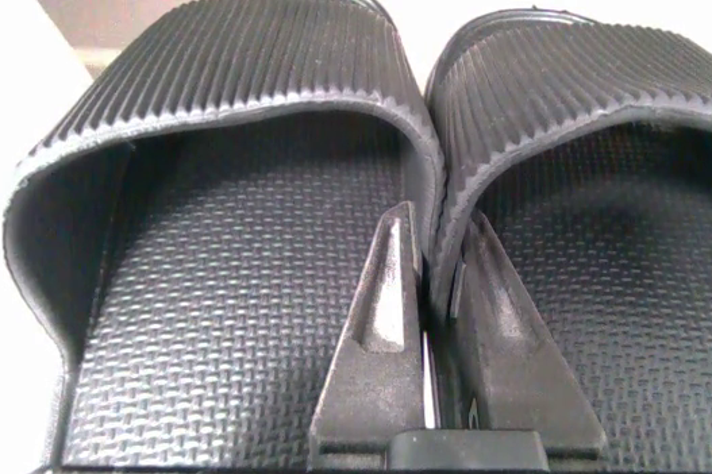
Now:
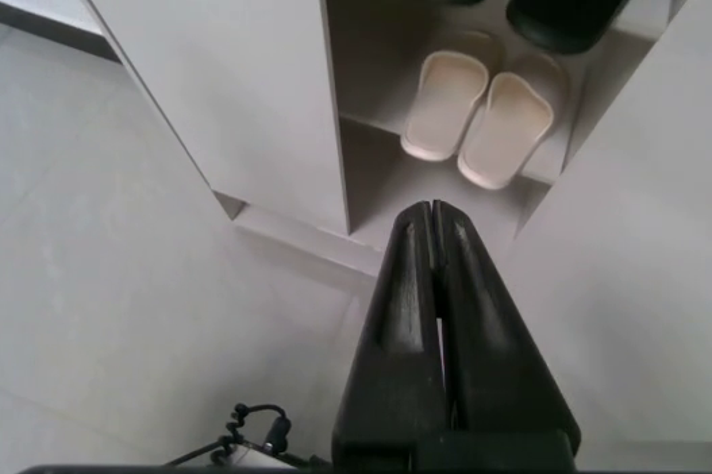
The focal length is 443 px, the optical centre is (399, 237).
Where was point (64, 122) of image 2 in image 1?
out of view
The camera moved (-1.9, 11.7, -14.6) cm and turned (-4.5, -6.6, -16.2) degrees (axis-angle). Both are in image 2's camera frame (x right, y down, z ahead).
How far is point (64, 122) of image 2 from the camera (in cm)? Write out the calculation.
Match in image 1: out of view, so can't triangulate
Estimated depth ≈ 103.6 cm
